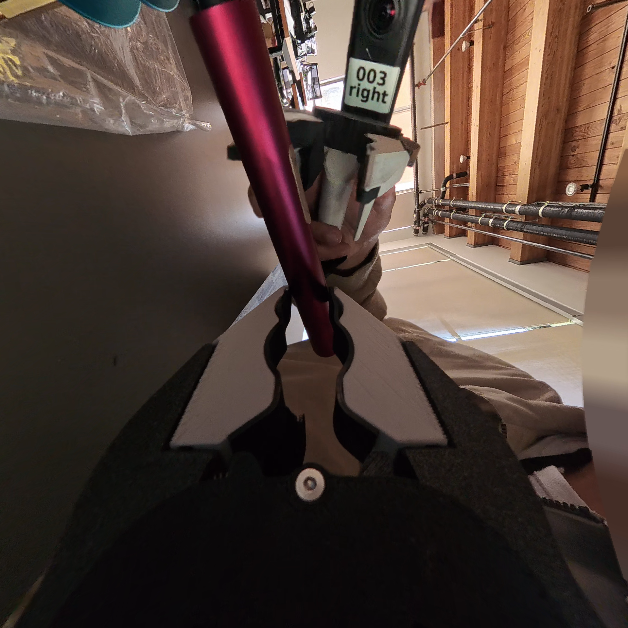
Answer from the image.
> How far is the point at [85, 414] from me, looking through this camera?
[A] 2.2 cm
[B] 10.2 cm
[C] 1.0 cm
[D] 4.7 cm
[B]
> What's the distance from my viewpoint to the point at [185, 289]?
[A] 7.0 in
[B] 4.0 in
[A]
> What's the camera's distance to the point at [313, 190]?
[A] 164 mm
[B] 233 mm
[B]
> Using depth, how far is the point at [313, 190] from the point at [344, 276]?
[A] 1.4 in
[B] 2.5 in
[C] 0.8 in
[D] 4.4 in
[D]
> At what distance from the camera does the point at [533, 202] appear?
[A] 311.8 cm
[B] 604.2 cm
[A]
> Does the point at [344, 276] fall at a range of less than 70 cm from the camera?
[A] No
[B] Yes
[B]
